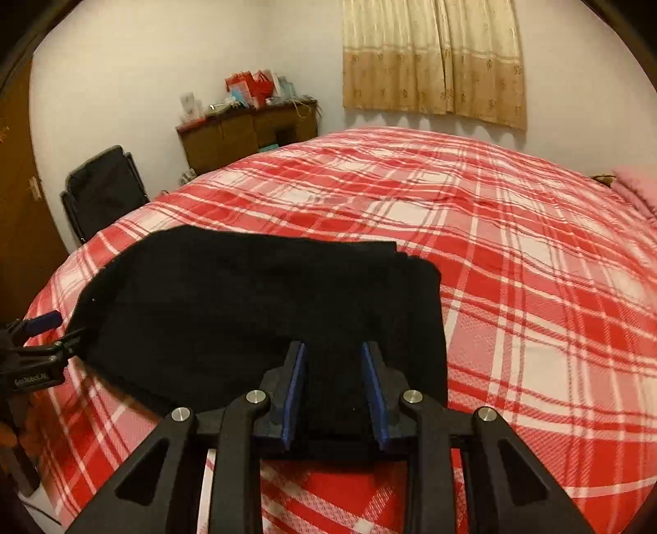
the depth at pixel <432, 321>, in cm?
12.9

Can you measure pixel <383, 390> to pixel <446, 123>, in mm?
1741

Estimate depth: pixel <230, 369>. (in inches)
4.6

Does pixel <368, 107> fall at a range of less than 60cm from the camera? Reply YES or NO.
NO.

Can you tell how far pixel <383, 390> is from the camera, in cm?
7.9

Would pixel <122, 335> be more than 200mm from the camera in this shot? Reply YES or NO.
NO.

